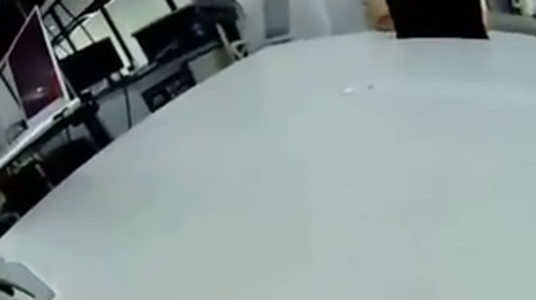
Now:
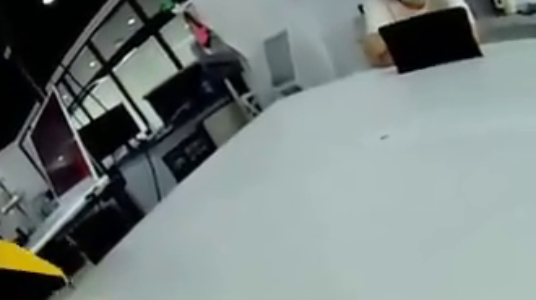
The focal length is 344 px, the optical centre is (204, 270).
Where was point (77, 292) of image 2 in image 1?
[33, 212]
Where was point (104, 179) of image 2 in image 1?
[76, 101]
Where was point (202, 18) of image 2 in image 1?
out of view
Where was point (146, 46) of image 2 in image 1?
out of view
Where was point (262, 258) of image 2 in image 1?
[227, 187]
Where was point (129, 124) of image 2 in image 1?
[113, 58]
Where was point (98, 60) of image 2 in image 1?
out of view
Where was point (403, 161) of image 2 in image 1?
[390, 114]
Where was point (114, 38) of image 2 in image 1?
out of view
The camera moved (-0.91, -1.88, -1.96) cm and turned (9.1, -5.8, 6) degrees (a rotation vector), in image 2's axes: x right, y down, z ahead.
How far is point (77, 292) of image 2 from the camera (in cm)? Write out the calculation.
In image 1: (33, 212)
Lens distortion: too large to triangulate
Estimated depth ~ 58.1 cm
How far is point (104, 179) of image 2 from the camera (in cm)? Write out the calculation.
In image 1: (76, 101)
Lens distortion: too large to triangulate
Estimated depth ~ 68.8 cm
